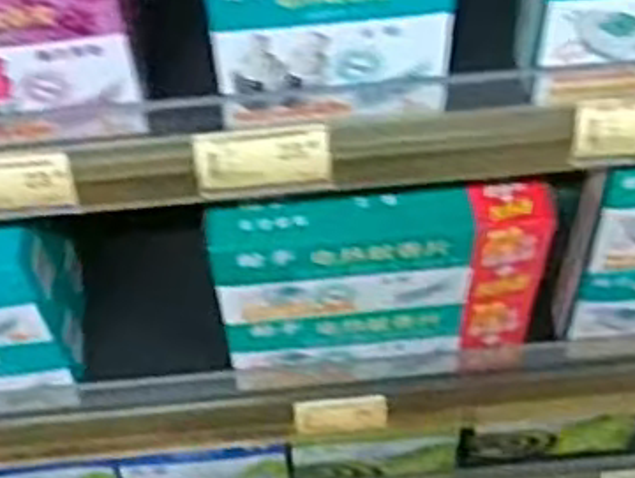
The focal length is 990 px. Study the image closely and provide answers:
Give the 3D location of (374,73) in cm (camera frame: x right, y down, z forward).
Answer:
(2.8, -8.1, 48.2)

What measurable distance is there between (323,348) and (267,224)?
134 mm

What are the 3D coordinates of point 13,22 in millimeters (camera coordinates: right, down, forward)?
(-138, -99, 446)

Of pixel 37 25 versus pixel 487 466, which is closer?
pixel 37 25

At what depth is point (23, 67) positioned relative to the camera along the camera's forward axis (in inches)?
18.51

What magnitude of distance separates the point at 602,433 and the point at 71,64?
0.63 metres

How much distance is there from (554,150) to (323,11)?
155mm

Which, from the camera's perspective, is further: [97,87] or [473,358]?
[473,358]

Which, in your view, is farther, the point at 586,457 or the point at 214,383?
the point at 586,457

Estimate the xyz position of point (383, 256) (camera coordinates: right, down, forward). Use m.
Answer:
(0.041, 0.011, 0.614)

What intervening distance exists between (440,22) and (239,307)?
0.26 meters

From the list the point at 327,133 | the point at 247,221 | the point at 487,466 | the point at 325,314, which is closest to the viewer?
the point at 327,133

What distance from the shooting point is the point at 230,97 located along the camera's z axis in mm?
490

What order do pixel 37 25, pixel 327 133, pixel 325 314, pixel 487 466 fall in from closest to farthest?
pixel 37 25, pixel 327 133, pixel 325 314, pixel 487 466

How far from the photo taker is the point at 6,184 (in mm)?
504

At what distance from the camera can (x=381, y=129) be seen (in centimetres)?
50.7

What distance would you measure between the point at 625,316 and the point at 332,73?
342 millimetres

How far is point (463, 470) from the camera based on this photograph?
919mm

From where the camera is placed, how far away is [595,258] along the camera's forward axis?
2.140ft

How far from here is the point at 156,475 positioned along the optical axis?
2.841 feet

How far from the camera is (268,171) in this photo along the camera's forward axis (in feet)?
1.68

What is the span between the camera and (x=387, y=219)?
609 millimetres

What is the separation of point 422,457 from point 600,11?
52.3 centimetres
